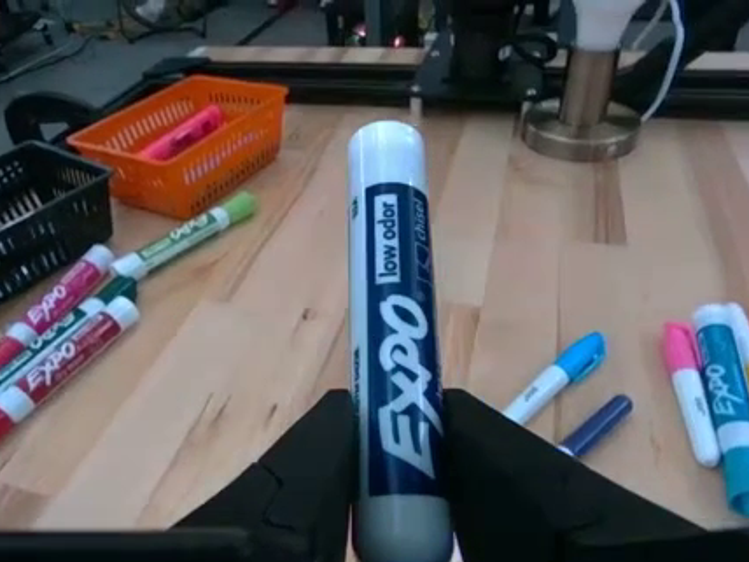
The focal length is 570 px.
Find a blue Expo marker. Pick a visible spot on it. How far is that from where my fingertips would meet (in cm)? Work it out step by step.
Where the fingertips would meet: pixel (401, 419), depth ≈ 11.0 cm
Blue Expo marker: pixel (387, 351), depth ≈ 9.9 cm
Forward = object depth - fingertip depth = 9.9 - 11.0 = -1.1 cm
Right of the fingertips ≈ -0.3 cm
Down from the fingertips ≈ -1.4 cm
Total distance = sqrt(forward^2 + right^2 + down^2) = sqrt((-1.1)^2 + (-0.3)^2 + (-1.4)^2) = 1.8 cm
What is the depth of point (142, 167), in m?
0.41
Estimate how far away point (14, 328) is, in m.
0.33
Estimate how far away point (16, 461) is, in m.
0.28
